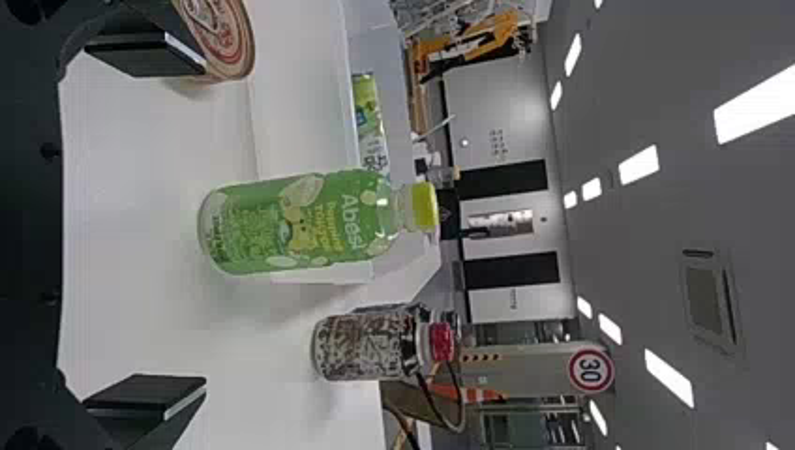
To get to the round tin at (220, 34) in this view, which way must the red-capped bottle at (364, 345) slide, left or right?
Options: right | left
left
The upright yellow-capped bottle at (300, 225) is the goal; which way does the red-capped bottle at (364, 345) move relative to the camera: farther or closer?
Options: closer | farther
closer
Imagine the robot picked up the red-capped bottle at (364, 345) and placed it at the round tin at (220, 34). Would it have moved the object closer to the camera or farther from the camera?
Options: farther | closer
closer
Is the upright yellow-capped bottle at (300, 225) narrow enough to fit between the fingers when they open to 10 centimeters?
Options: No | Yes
Yes
